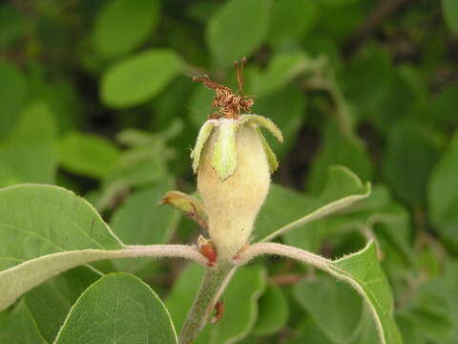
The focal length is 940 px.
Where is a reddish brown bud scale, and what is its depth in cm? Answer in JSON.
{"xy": [207, 249], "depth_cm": 15.6}
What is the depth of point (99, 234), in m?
0.162
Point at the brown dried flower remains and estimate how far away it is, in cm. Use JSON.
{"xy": [228, 96], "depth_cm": 15.5}
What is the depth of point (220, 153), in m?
0.145
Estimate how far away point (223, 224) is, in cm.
15.5
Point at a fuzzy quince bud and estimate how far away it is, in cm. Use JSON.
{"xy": [233, 166], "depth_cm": 14.5}
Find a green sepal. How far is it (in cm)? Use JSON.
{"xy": [225, 149], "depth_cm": 14.6}
